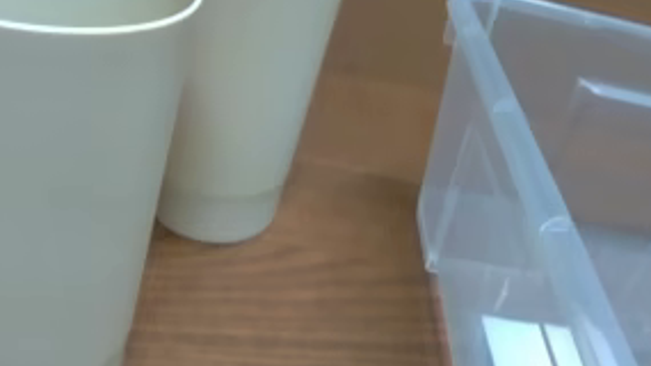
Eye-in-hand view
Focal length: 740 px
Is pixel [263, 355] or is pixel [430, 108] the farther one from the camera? Pixel [430, 108].
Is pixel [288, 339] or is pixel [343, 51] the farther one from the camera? Pixel [343, 51].
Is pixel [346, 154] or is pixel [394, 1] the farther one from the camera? Pixel [394, 1].
